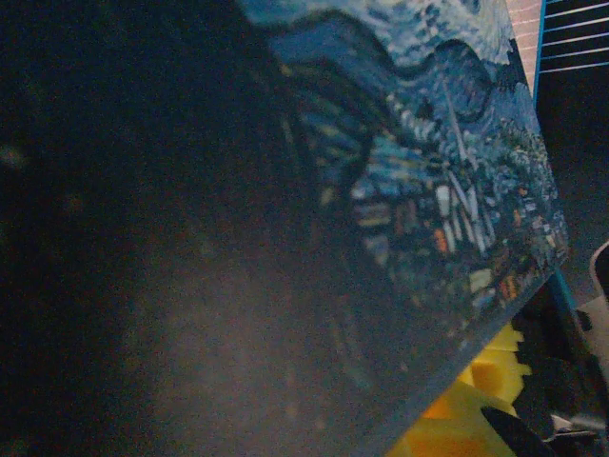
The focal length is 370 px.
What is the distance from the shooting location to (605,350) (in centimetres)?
13.4

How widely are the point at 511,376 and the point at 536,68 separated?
0.55 m

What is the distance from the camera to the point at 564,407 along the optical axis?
0.11 m

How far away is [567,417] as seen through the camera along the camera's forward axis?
107 millimetres

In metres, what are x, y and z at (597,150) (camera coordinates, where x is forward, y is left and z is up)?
(0.516, -0.412, 0.109)

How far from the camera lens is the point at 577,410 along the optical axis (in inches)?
4.30

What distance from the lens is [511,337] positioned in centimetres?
11.9

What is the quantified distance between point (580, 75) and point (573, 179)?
0.474 ft

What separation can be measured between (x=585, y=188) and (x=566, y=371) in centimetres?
54.1

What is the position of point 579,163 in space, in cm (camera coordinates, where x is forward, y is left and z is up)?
(53.2, -39.9, 9.4)

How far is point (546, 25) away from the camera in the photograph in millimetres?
529

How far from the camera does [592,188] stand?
0.53 metres

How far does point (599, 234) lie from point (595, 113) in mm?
171

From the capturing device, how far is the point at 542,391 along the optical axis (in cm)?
11.2

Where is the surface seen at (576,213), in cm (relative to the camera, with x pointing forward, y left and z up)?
(54.5, -40.4, 2.1)

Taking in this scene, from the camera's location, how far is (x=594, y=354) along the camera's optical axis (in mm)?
131
